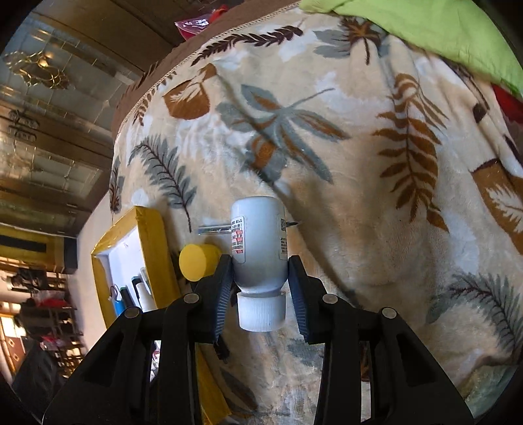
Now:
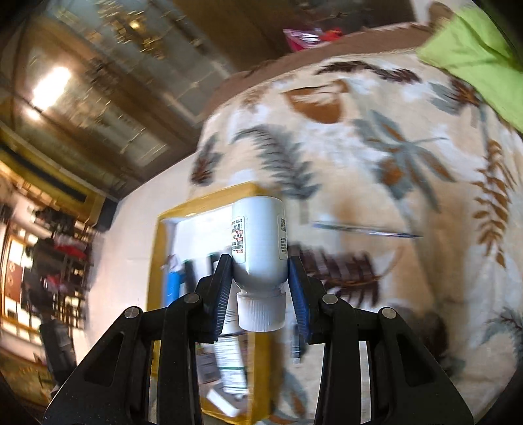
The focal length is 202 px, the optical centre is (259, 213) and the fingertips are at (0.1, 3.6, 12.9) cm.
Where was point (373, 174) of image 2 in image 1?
[240, 161]
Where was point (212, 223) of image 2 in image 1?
[128, 249]
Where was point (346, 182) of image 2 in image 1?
[215, 178]
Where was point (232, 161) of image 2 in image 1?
[130, 182]
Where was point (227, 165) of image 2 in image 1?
[127, 188]
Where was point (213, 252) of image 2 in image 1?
[136, 276]
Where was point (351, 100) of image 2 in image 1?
[217, 83]
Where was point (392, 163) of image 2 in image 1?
[258, 142]
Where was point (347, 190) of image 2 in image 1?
[218, 187]
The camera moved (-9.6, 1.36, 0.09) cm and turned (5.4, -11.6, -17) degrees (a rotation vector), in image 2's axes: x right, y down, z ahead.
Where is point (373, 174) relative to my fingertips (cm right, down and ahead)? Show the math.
Match in image 1: (240, 161)
Lens distortion: too large to triangulate
Depth ≈ 20.1 cm
Right of the camera ≈ 13.0 cm
Down from the camera ≈ -4.5 cm
From the fingertips = (right, down, depth) − fingertips = (13.0, -4.5, 20.1) − (0.1, 3.6, 12.9) = (12.9, -8.1, 7.2) cm
Would closing now pinch that exact spot? no
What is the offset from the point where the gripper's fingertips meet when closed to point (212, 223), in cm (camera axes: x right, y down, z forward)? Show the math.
Match in image 1: (128, 249)
Lens distortion: too large to triangulate
Depth ≈ 31.9 cm
Right of the camera = (x − centre x) × depth ÷ focal length = (212 − 259) × 31.9 ÷ 202 = -7.4 cm
Down from the camera = (y − centre y) × depth ÷ focal length = (223 − 213) × 31.9 ÷ 202 = 1.6 cm
From the fingertips = (right, down, depth) − fingertips = (-7.4, 1.6, 31.9) − (0.1, 3.6, 12.9) = (-7.5, -2.0, 19.0) cm
Would closing now pinch that exact spot? no
